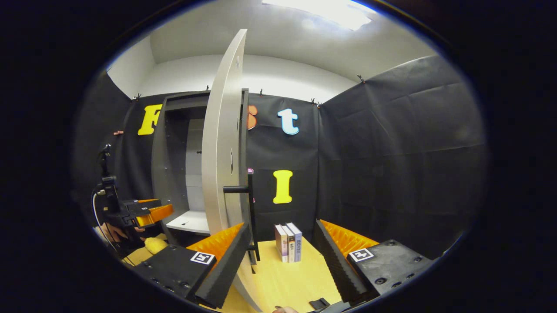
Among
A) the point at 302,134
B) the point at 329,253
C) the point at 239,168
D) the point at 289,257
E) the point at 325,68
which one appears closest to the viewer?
the point at 329,253

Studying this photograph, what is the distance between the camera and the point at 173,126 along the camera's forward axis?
51.0 cm

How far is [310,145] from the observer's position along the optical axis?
114.0cm

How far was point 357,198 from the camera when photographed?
74.4 centimetres

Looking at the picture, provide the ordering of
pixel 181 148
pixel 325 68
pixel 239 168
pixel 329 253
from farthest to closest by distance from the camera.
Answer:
pixel 325 68, pixel 181 148, pixel 239 168, pixel 329 253

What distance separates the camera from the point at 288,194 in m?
1.021

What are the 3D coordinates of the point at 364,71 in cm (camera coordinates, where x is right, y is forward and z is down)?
(146.9, 162.0, -174.4)

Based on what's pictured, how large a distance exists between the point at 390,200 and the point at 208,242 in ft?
2.584

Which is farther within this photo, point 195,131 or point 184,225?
point 195,131

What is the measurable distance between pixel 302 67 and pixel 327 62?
46.8 centimetres

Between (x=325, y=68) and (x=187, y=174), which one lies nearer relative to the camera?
(x=187, y=174)

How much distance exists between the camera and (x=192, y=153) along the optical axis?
2.212ft

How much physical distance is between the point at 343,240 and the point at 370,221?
78.2 centimetres

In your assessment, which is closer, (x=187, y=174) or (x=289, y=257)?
(x=289, y=257)

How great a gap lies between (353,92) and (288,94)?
0.725m

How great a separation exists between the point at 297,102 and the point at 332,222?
3.963 feet

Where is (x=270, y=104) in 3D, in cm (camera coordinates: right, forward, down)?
(-8.4, 112.0, -55.1)

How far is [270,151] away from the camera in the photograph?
103.9 cm

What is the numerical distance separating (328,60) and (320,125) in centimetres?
150.8

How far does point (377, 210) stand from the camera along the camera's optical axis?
58.9 cm

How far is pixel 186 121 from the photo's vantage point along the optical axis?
63.9 centimetres

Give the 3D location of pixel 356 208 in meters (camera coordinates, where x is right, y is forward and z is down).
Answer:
(0.482, 0.734, 0.342)

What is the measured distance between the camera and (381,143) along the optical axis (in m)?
0.624
